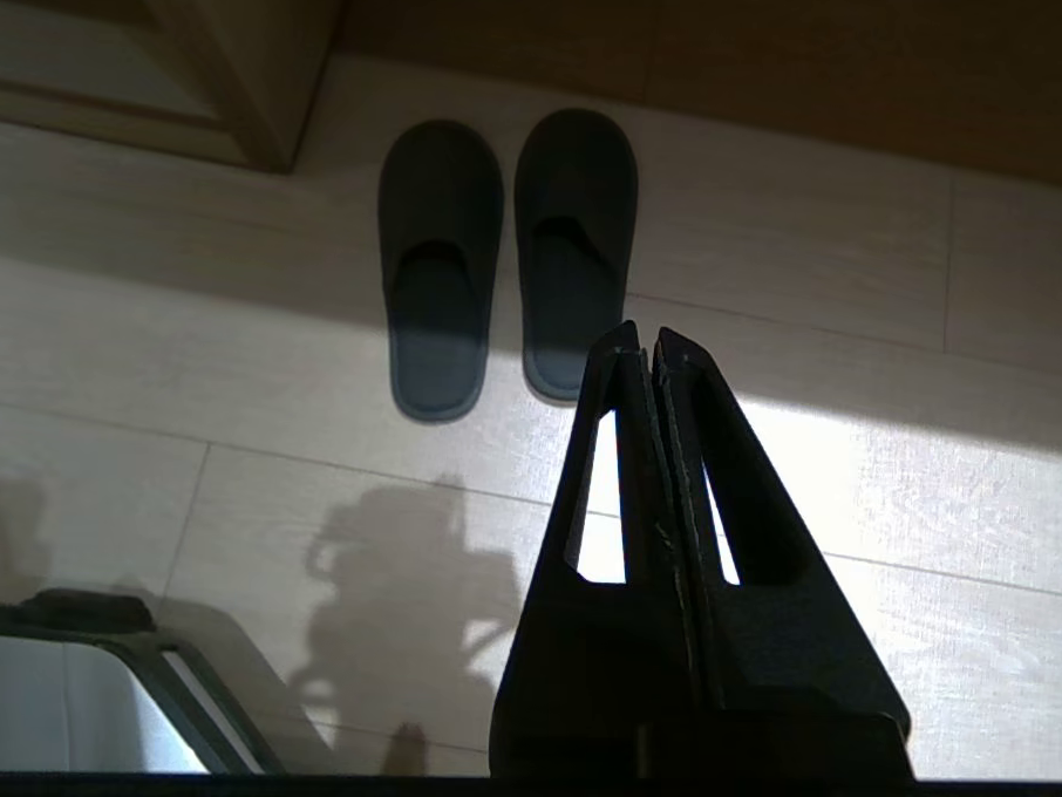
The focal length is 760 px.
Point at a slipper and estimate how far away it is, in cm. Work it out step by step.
Location: (442, 177)
Opposite edges: (440, 121), (440, 420)
Size in the image = 420 - 121 = 299 px
Real size ~ 26.9 cm
Distance = focal length * real size / size in the image = 760 * 26.9 / 299 = 68.4 cm
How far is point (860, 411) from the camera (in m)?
0.662
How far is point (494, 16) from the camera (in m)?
0.734
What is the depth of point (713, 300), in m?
0.678
